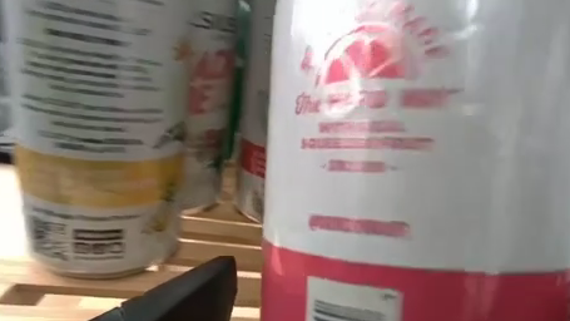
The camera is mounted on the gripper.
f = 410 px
(1) Q: fingertip offset to the white can at 248,131 in gripper frame in centimetres? A rough figure will do.
Solution: left by 6 cm, up by 2 cm and forward by 11 cm
